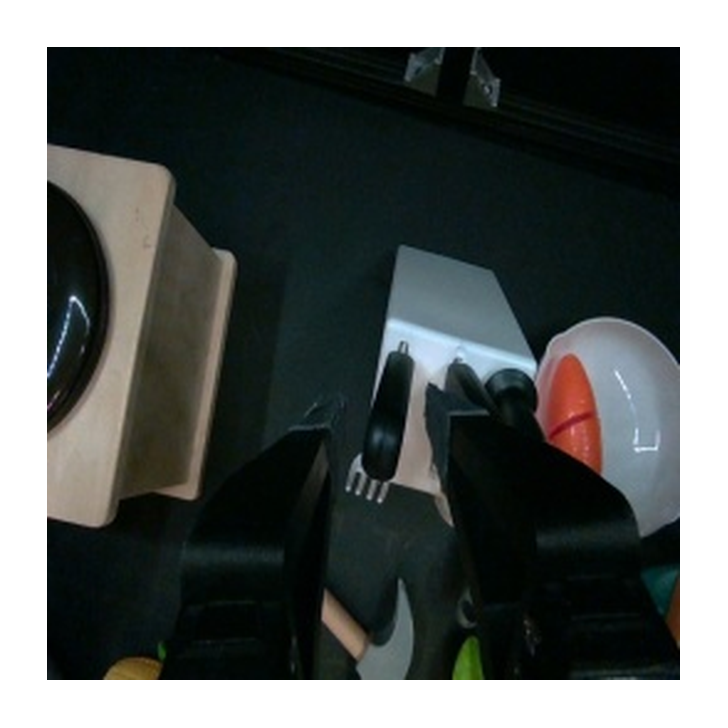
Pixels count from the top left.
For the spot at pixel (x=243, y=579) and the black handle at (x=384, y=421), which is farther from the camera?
the black handle at (x=384, y=421)
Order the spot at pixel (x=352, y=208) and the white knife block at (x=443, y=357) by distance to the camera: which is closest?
the white knife block at (x=443, y=357)
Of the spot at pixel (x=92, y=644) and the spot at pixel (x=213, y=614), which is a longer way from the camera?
the spot at pixel (x=92, y=644)
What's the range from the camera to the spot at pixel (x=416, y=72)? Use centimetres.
29.6 cm
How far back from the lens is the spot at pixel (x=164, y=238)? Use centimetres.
21.2 cm
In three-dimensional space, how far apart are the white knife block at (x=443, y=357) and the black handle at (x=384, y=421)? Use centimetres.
5.9 cm
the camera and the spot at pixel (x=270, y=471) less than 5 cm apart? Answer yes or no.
no
